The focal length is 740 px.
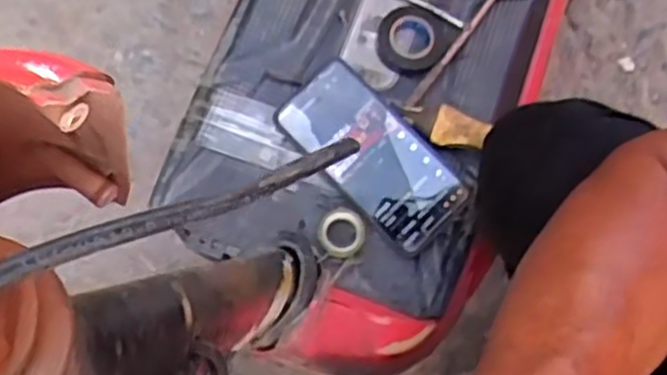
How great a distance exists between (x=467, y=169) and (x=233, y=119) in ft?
0.66

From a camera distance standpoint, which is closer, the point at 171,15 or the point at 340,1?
the point at 340,1

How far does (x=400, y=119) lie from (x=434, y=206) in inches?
2.99

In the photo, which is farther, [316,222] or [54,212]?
[54,212]

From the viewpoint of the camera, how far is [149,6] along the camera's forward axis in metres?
1.08

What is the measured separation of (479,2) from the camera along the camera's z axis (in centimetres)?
65.1

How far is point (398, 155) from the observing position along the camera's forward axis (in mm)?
603

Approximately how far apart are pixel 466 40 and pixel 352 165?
15.1 cm

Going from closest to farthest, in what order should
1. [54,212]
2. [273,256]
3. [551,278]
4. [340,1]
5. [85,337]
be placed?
[85,337], [551,278], [273,256], [340,1], [54,212]

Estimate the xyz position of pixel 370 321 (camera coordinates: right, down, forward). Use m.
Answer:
(0.029, 0.104, 0.579)

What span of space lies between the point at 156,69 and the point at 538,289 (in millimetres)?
826

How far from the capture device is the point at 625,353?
1.067ft

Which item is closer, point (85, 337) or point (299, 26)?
point (85, 337)

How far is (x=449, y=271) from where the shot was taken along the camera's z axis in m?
0.60

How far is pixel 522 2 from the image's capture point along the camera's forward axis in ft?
2.16

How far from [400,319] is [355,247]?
66mm

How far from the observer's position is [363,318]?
57.9 centimetres

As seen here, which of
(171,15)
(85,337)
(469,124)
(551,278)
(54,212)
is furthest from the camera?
(171,15)

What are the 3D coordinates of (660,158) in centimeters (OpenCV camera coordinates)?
(16.3, -1.5, 36.2)

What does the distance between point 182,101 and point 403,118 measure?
51.7cm

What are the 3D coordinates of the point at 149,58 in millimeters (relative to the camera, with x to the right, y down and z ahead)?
(-261, -184, 1059)

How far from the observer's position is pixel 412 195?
0.60 m

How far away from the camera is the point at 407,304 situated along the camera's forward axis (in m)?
0.59
